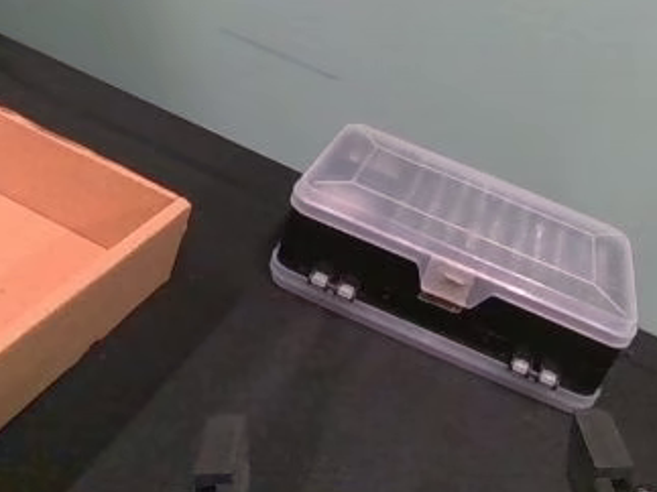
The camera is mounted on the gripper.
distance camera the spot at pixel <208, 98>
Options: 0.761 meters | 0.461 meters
0.761 meters
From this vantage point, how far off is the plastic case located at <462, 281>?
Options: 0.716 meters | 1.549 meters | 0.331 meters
0.331 meters
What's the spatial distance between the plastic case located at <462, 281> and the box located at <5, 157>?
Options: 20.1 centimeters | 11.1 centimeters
20.1 centimeters
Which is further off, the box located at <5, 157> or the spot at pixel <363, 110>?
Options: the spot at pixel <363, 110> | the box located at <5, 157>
the spot at pixel <363, 110>
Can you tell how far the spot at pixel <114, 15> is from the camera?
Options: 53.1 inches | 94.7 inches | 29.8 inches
29.8 inches
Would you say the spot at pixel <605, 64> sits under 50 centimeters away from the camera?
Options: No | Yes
No
